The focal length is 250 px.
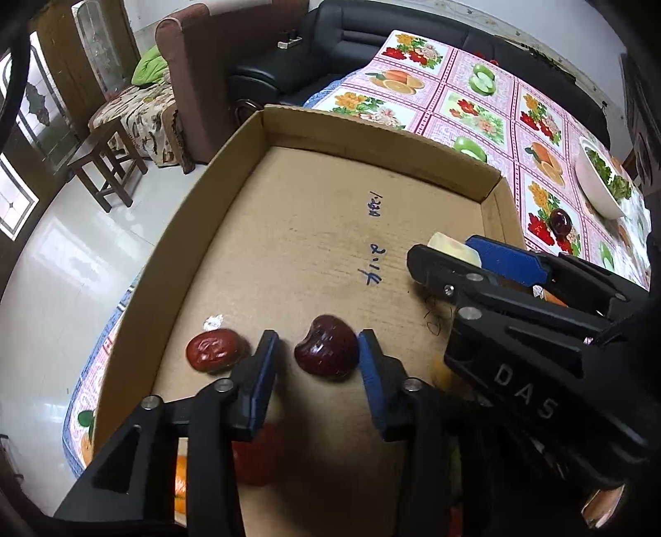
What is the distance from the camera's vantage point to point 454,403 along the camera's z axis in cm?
6.7

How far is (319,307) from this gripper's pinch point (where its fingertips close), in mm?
17

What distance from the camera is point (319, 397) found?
0.118 m

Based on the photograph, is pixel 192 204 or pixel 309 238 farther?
pixel 309 238

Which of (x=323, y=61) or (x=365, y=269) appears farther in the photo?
(x=323, y=61)

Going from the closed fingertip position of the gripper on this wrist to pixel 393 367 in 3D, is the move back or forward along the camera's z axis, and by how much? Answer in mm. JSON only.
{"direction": "back", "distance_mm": 42}

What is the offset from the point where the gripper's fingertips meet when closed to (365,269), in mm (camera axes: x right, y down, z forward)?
(28, -36, 20)

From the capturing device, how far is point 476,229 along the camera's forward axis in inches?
6.70

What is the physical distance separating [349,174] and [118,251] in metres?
1.450

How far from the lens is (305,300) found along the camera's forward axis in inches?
5.55

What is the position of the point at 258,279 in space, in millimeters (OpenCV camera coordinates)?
(-35, 5, 146)

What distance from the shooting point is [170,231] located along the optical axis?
0.121 m

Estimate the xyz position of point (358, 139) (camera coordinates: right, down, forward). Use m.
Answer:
(0.031, -0.100, 0.175)

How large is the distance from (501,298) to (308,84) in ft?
4.104

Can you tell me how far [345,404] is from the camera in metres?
0.117

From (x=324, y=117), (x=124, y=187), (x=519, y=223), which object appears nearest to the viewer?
(x=519, y=223)

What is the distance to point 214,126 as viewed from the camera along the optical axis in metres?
1.051

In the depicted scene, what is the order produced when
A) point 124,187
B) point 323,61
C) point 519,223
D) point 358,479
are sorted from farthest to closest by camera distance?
point 124,187
point 323,61
point 519,223
point 358,479

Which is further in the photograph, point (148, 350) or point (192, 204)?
point (192, 204)

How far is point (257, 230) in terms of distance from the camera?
0.161 metres

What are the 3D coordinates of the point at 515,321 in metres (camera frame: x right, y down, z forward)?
(0.054, 0.014, 0.053)

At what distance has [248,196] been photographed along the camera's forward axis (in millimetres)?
173

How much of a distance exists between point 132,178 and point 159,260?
1807 mm

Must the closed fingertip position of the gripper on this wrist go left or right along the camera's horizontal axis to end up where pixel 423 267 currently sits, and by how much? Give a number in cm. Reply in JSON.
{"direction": "right", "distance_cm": 5.3}

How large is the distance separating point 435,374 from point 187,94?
4.234ft

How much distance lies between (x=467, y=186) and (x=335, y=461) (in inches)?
8.40

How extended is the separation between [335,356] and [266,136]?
0.177m
